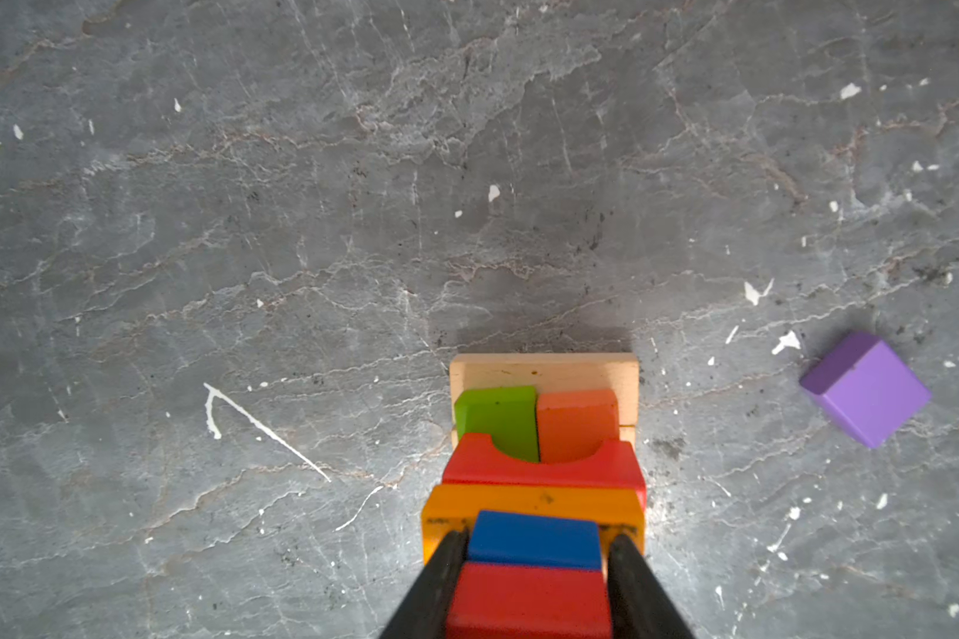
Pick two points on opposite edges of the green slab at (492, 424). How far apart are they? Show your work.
Actual size ≈ 3.0 cm
Endpoints: (455, 425), (536, 424)
Size in the image = sqrt((536 - 455)^2 + (425 - 424)^2) = 81 px
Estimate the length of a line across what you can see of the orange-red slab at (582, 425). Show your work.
Actual size ≈ 2.9 cm
Endpoints: (537, 429), (618, 423)
Size in the image = sqrt((618 - 537)^2 + (429 - 423)^2) = 81 px
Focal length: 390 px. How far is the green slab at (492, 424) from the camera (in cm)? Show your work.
Depth = focal length * actual size / size in the image = 390 * 3.0 / 81 = 14.4 cm
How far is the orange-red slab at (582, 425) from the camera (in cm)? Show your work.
Depth = focal length * actual size / size in the image = 390 * 2.9 / 81 = 14.0 cm
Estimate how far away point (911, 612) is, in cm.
17.8
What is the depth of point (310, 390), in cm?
17.7
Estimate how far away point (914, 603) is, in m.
0.18
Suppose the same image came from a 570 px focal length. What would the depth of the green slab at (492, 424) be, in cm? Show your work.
Depth = focal length * actual size / size in the image = 570 * 3.0 / 81 = 21.1 cm
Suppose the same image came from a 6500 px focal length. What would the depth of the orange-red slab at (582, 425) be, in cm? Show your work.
Depth = focal length * actual size / size in the image = 6500 * 2.9 / 81 = 232.7 cm
